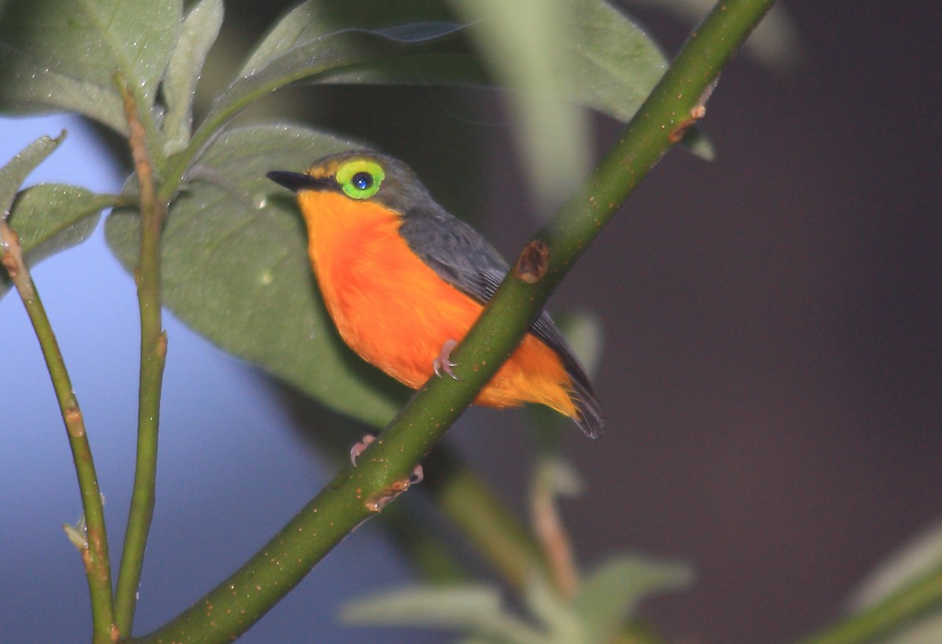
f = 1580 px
viewer distance to the green leaf at column 258, row 269 = 14.2 inches.
